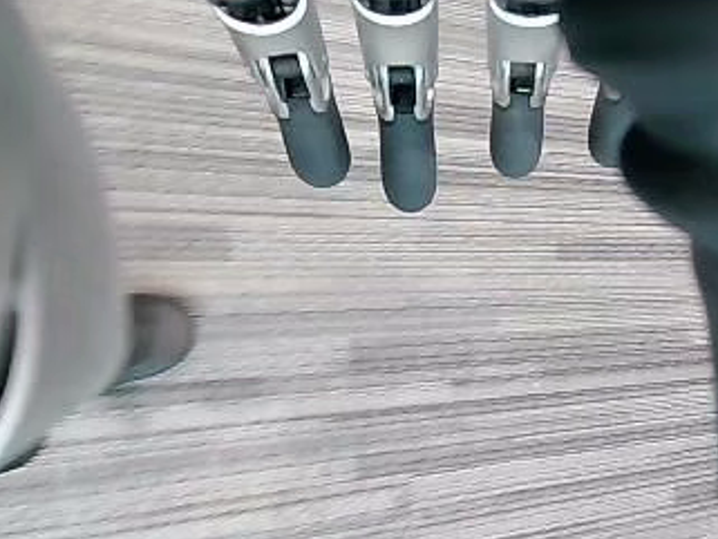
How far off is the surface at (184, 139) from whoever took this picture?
21.4 inches

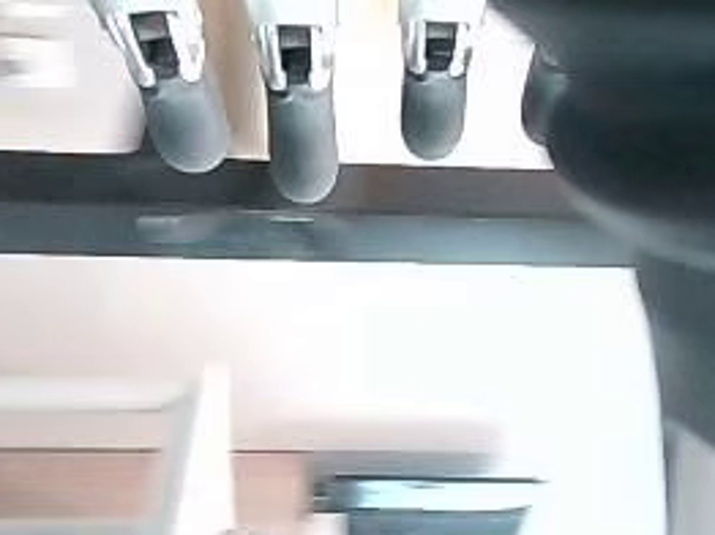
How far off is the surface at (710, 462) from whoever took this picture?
3.0 inches

